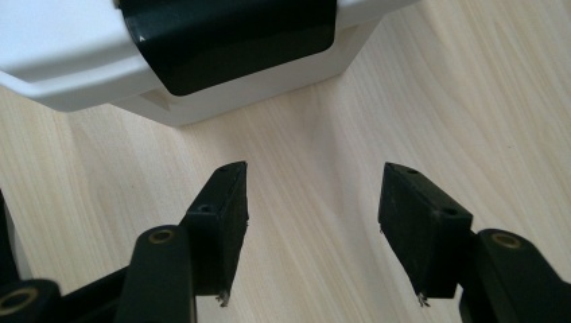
Need depth of the surface at (108, 108) from the camera. Answer in metres. Answer: approximately 0.232 metres
Need depth of the surface at (338, 299) from the camera. Answer in metres. Answer: approximately 0.227 metres
Need depth of the surface at (408, 147) from the camera. Answer in metres. Answer: approximately 0.236 metres
Need depth of the surface at (451, 28) from the camera. Answer in metres. Answer: approximately 0.243 metres
Need depth of the surface at (142, 61) from the camera. Answer in metres. Answer: approximately 0.098 metres
Need depth of the surface at (446, 216) from the camera. Answer in metres. Answer: approximately 0.069 metres
Distance between the surface at (451, 28) and the surface at (142, 61) please
Answer in metres. Answer: approximately 0.249 metres
